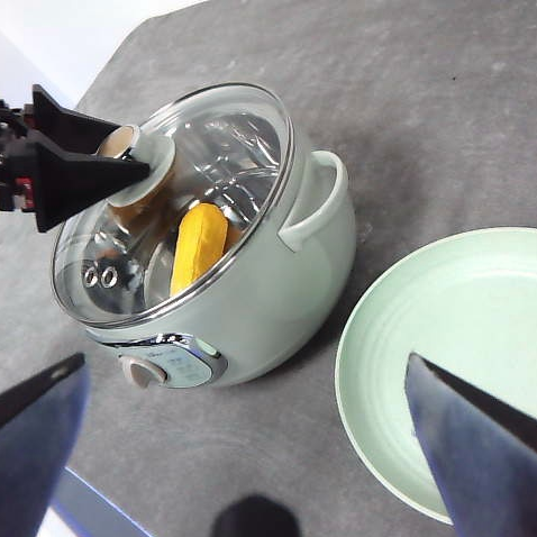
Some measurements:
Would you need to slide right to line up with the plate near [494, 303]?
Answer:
yep
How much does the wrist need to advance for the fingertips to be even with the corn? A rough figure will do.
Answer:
approx. 32 cm
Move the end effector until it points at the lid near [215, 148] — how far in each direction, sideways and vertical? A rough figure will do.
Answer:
left 3 cm / up 0 cm
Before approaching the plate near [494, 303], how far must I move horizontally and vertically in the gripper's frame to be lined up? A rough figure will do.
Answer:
right 17 cm / down 8 cm
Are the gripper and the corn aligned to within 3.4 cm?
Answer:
nope
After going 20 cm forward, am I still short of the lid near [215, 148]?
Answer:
yep
